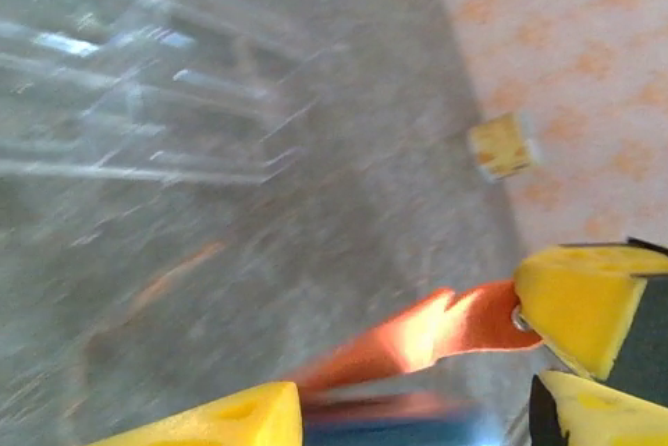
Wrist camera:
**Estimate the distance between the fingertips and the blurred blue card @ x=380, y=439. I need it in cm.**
Estimated at 2.1 cm.

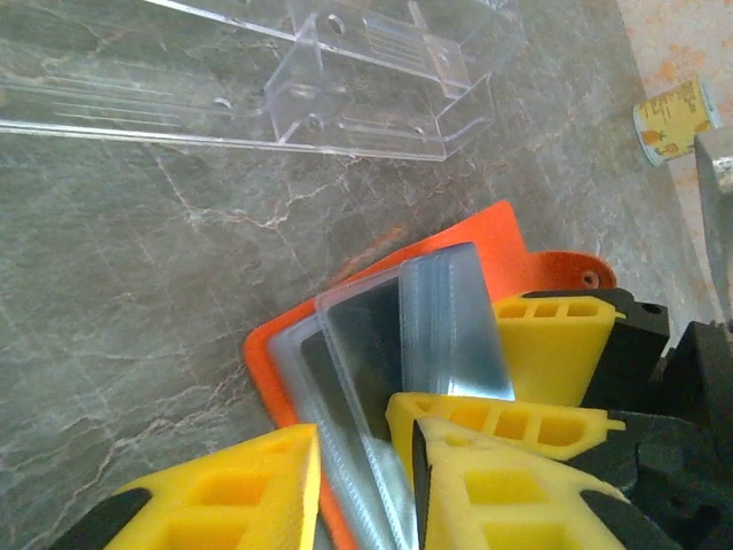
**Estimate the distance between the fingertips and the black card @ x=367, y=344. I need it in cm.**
Estimated at 4.9 cm.

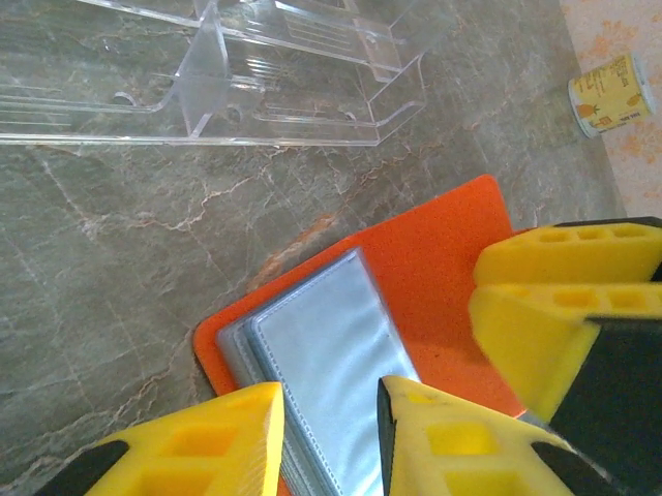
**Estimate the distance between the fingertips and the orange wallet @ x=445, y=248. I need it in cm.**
Estimated at 9.2 cm.

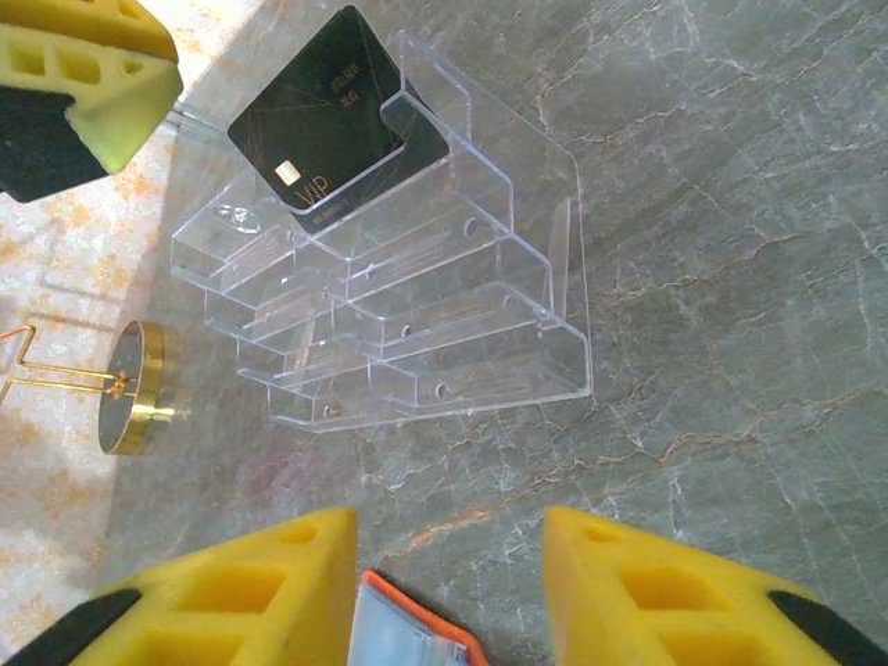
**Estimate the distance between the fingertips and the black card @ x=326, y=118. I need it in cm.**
Estimated at 15.7 cm.

